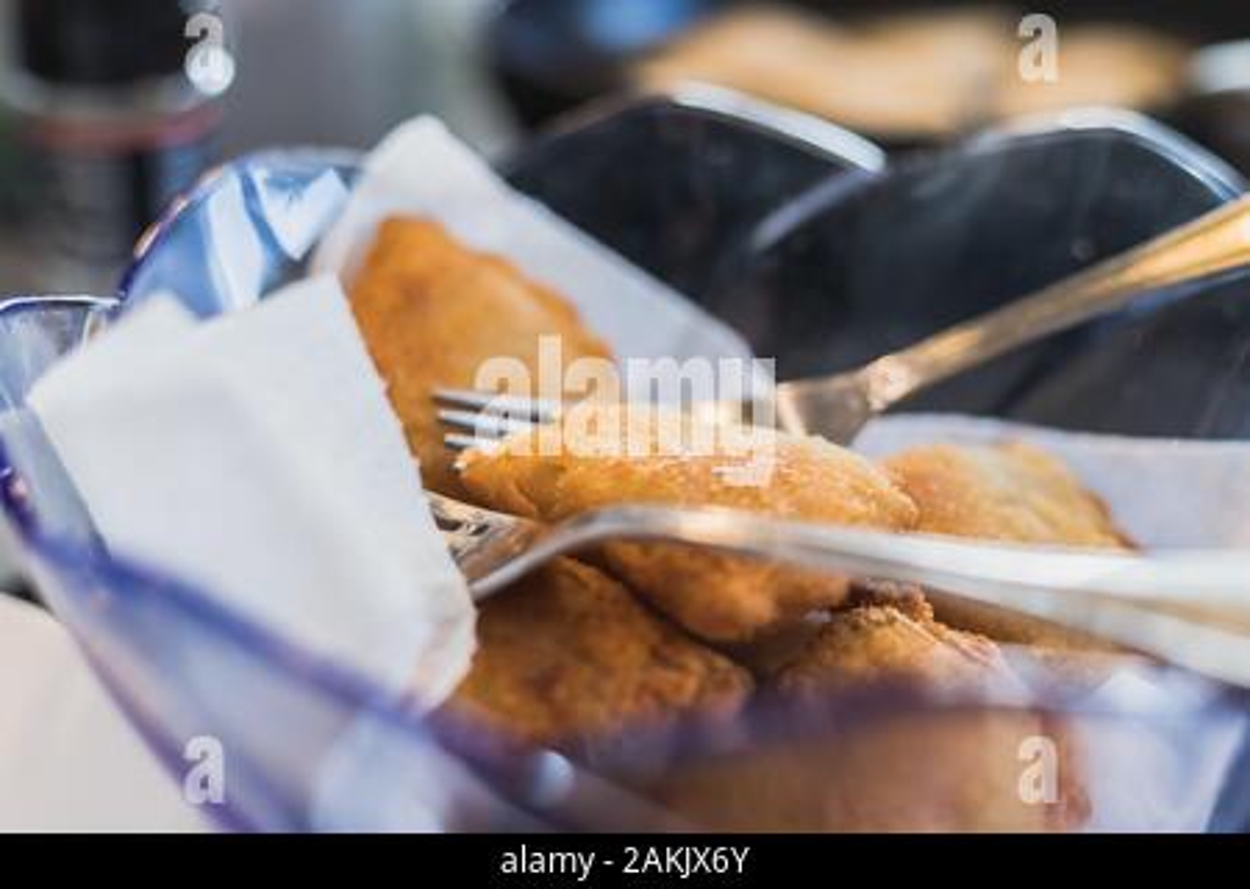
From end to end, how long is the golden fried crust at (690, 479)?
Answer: Approx. 8.6 cm
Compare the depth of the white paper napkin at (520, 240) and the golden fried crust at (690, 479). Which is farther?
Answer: The white paper napkin
